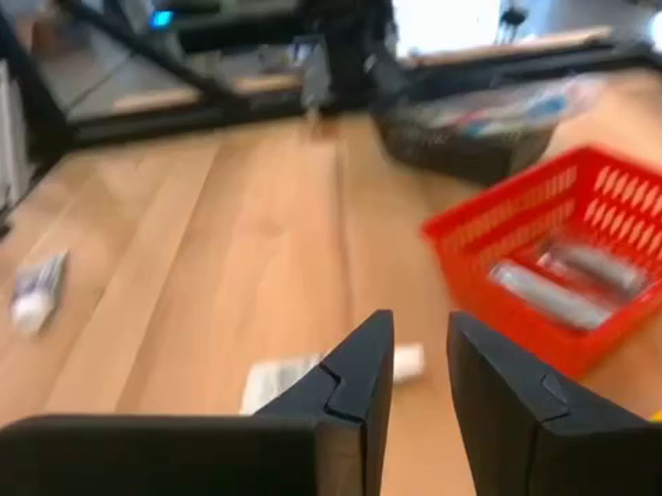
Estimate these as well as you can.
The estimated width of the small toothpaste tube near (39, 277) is three centimetres.
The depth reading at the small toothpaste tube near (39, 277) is thirty-three centimetres.
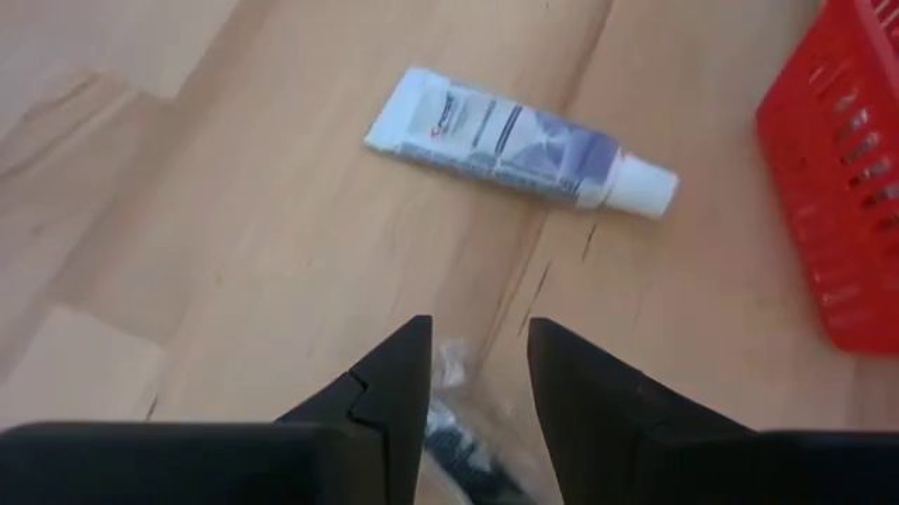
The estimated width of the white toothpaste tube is three centimetres.
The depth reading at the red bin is thirteen centimetres.
